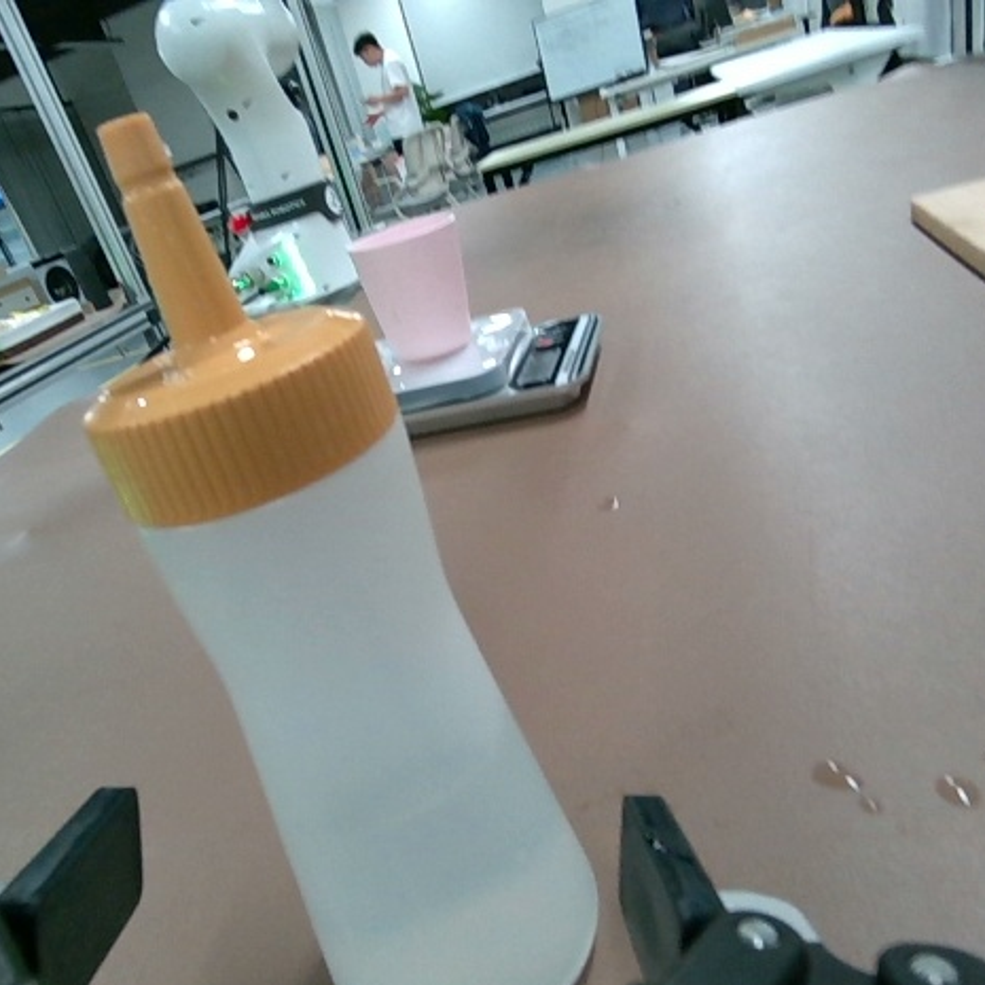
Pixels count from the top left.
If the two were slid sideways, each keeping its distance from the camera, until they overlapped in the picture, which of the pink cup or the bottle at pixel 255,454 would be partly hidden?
the pink cup
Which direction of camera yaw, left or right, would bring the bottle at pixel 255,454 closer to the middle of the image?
left
